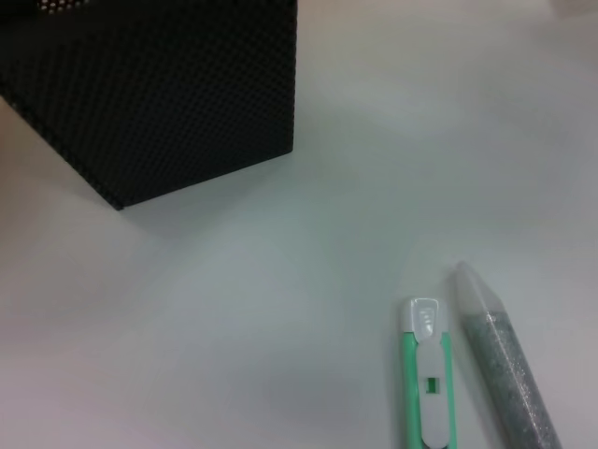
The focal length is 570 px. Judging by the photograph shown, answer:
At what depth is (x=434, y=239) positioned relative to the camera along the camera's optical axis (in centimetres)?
20.7

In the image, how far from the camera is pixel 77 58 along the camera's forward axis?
0.125 meters

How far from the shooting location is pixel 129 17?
0.390 ft

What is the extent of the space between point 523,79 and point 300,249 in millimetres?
111

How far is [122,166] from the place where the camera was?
17.9 centimetres

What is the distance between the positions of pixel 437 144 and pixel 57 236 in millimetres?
144

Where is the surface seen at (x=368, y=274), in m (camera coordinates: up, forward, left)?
(-0.017, 0.203, -0.027)

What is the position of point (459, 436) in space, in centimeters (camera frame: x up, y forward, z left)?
(-6.8, 18.7, -5.4)

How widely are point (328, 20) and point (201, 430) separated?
0.163 meters

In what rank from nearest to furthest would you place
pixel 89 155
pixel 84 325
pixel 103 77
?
pixel 103 77
pixel 89 155
pixel 84 325

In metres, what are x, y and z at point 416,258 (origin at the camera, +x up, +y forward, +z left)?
(-0.011, 0.205, -0.044)

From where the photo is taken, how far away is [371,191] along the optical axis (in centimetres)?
21.2

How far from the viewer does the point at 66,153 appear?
0.160 meters

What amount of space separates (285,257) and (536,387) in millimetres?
93

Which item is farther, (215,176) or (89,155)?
(215,176)

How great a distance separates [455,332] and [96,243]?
13.0 cm

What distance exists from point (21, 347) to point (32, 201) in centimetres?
5.3

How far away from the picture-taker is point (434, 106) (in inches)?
8.72

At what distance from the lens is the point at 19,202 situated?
210 millimetres

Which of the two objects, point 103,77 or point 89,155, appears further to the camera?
point 89,155

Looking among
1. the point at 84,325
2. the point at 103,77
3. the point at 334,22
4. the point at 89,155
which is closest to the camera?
the point at 103,77

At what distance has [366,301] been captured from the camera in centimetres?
20.0

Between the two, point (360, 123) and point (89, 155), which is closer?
point (89, 155)
